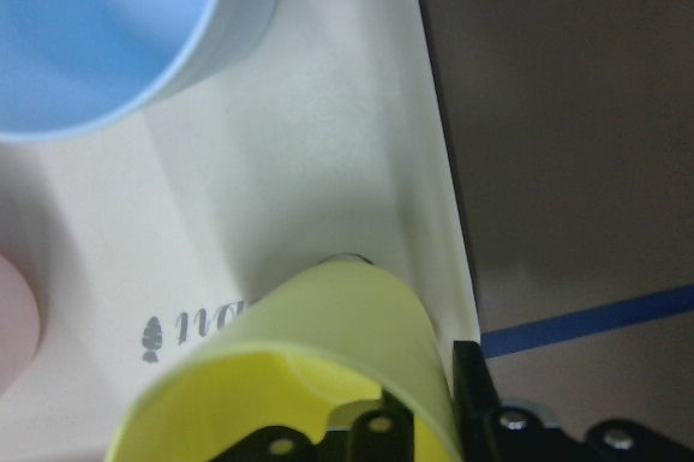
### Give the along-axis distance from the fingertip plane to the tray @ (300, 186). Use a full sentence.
The forward distance from the fingertips along the gripper's pointing direction to the tray @ (300, 186) is 3 cm.

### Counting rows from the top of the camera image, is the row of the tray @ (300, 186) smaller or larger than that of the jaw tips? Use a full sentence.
The row number is smaller for the tray @ (300, 186).

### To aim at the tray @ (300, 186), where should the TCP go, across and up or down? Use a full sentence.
Getting the TCP in line with the tray @ (300, 186) takes 4 cm left and 5 cm up.

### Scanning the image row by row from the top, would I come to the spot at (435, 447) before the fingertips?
No.

